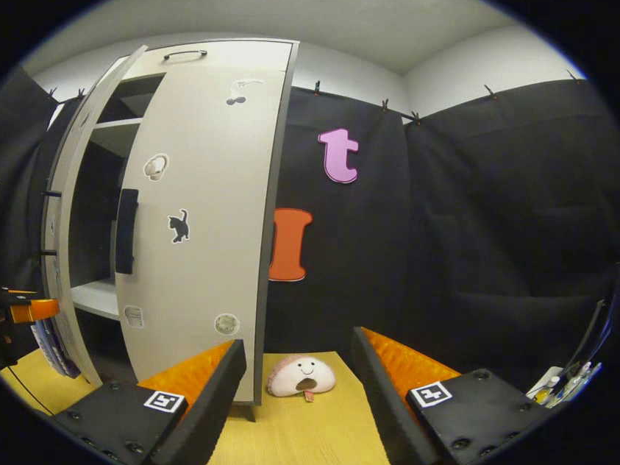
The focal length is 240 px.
[request] Tell me the distance between the camera and pixel (358, 131). Answer in cm.
[reply] 106.4
[request] Depth of pixel (191, 246) from the viewer? Answer in cm.
[reply] 36.3
[request] Which of pixel (221, 130) and pixel (324, 310) is the camera farther from?
[reply] pixel (324, 310)
[request] What's the camera's distance to pixel (389, 399)? Answer in cm.
[reply] 6.7
[request] Pixel (461, 367) is how far from the camera? Answer in cm.
[reply] 65.8
